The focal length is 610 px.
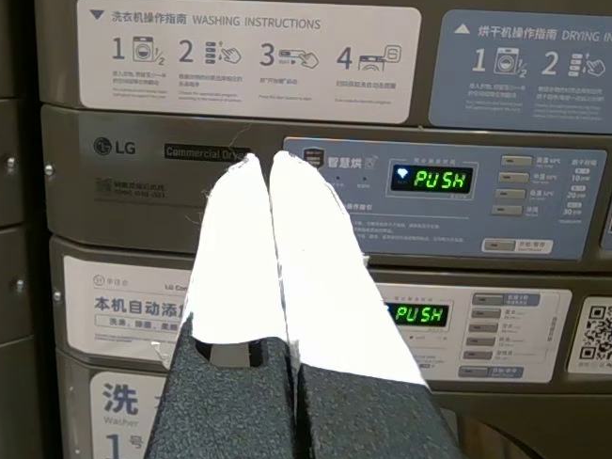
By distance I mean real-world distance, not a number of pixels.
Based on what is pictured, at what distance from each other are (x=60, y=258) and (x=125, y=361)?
123 mm

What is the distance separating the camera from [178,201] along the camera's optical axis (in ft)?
1.781

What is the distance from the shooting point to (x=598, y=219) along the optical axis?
0.593 meters

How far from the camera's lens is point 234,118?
518 mm

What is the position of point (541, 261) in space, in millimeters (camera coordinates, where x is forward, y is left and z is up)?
(598, -212, -28)

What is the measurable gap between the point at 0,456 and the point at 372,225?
49.4cm

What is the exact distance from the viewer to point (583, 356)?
654 mm

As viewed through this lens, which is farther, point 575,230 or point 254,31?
point 575,230

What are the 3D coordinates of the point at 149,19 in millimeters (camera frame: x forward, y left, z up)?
(485, 130, 173)

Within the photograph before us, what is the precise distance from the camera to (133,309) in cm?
58.2

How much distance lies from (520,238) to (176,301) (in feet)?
1.049

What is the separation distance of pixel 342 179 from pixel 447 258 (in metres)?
0.124

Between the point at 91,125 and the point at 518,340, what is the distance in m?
0.450

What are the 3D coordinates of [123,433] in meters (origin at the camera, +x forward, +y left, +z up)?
(0.634, 0.193, -0.214)

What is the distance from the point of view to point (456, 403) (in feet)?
2.111

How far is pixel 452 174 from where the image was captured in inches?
21.74

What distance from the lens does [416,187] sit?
21.75 inches

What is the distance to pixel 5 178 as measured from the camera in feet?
1.849

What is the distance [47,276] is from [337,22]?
1.314 feet
